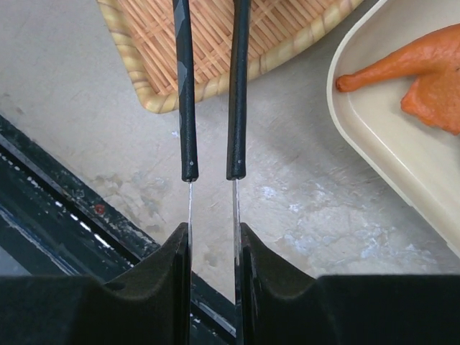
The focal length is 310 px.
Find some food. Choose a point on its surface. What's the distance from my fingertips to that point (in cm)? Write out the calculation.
Where the fingertips would meet: pixel (214, 232), depth ≈ 14.8 cm
Food: pixel (453, 57), depth ≈ 14.1 cm
Ahead = object depth - fingertip depth = 14.1 - 14.8 = -0.7 cm
Right of the fingertips ≈ 10.9 cm
Down from the fingertips ≈ -8.1 cm
Distance = √(ahead² + right² + down²) = √((-0.7)² + 10.9² + (-8.1)²) = 13.6 cm
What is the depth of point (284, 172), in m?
0.21
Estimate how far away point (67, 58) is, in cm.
25.1
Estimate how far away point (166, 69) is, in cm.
18.9
